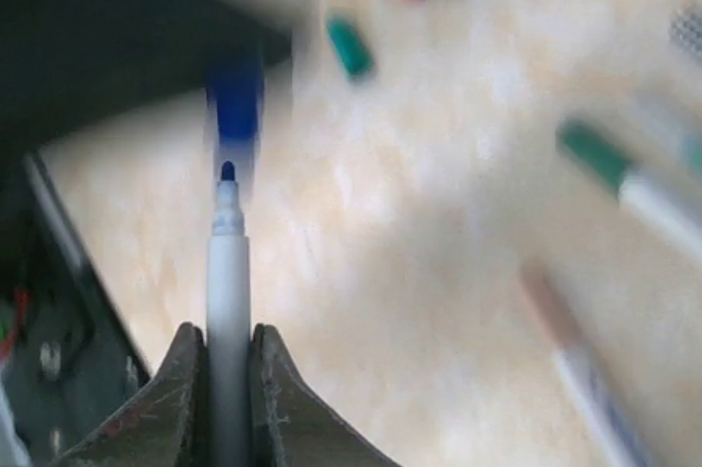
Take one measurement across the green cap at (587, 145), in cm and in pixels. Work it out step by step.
Actual size ≈ 2.8 cm
Edges: (563, 124), (624, 178)
Size in the image = √((624 - 563)² + (178 - 124)²) = 81 px
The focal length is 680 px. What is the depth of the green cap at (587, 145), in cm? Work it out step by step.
Depth = focal length · actual size / size in the image = 680 · 2.8 / 81 = 23.5 cm
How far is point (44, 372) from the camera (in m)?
0.427
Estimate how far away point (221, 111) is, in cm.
14.9
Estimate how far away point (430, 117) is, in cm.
27.9
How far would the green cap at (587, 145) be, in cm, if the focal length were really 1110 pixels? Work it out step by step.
Depth = focal length · actual size / size in the image = 1110 · 2.8 / 81 = 38.4 cm
